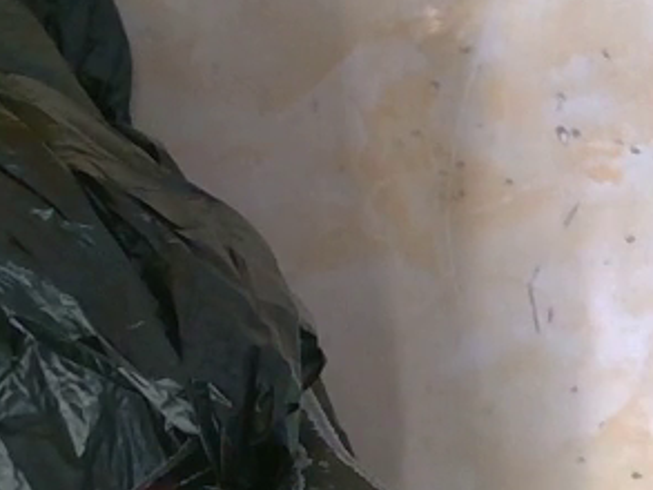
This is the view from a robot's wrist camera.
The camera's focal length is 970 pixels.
Question: The point at <460, 212> to the point at <622, 357>, how far?
[a] 10.3 cm
[b] 4.9 cm
Answer: b

Question: How long would a straight line from the point at <569, 339> to the point at <134, 61> be?
[a] 7.1 cm
[b] 20.2 cm
[c] 12.0 cm
Answer: c

Question: Now find how far the point at <618, 165> is from the point at <402, 435>.
[a] 8.3 cm
[b] 3.8 cm
Answer: a

Question: i need the depth for the point at <141, 1>
[a] 14.6 cm
[b] 9.4 cm
[c] 6.1 cm
[d] 22.5 cm
Answer: d

Question: Find out if the point at <460, 212> is farther than 50 cm from the camera
[a] Yes
[b] No
Answer: b

Question: Camera-to-point at <134, 61> range?
[a] 46.4 cm
[b] 22.9 cm
Answer: b

Question: Estimate how far from the lens the point at <569, 339> is.
[a] 21.9 cm
[b] 13.0 cm
Answer: a

Question: depth of the point at <622, 357>
[a] 11.7 cm
[b] 6.3 cm
[c] 21.7 cm
[d] 3.4 cm
Answer: c

